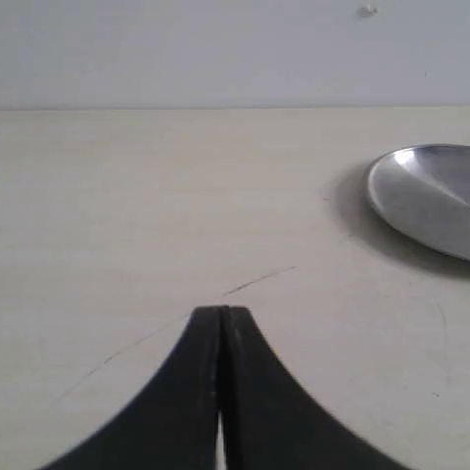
fingertip-to-plate at pixel column 456, row 200 lateral offset (centimetres; use signs: + is right): +22.9
remaining gripper advance to the plate at pixel column 456, row 200 (centimetres): 34.7
